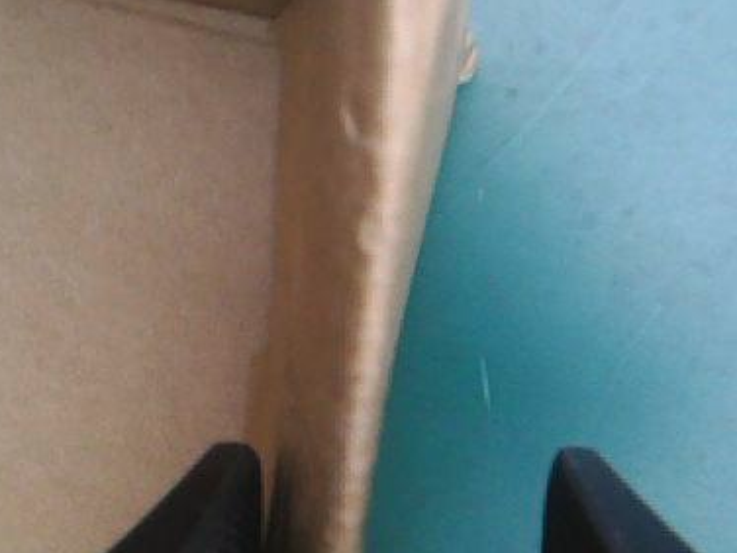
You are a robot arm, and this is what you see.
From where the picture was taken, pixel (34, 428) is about 197 millimeters away.
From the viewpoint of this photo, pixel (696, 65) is 178 millimeters away.
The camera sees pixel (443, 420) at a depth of 192 millimeters.
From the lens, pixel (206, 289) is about 191 millimeters away.
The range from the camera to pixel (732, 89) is 178 millimeters.
